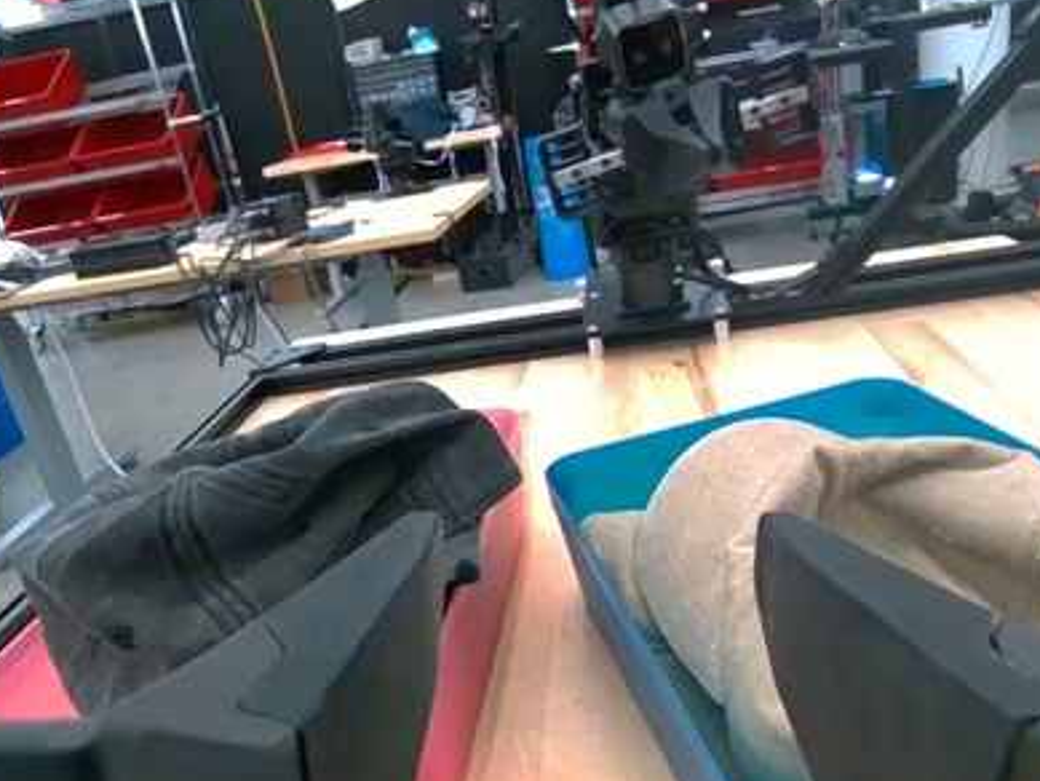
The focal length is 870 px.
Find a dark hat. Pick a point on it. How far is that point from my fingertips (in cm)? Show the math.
Where the fingertips would meet: pixel (606, 558), depth ≈ 11.0 cm
Dark hat: pixel (255, 520), depth ≈ 30.1 cm
Ahead = object depth − fingertip depth = 30.1 − 11.0 = 19.1 cm
Right of the fingertips ≈ -10.4 cm
Down from the fingertips ≈ 2.0 cm
Distance = √(ahead² + right² + down²) = √(19.1² + (-10.4)² + 2.0²) = 21.8 cm
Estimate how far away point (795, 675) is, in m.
0.093
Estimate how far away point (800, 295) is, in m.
0.735
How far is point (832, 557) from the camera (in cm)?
9.0
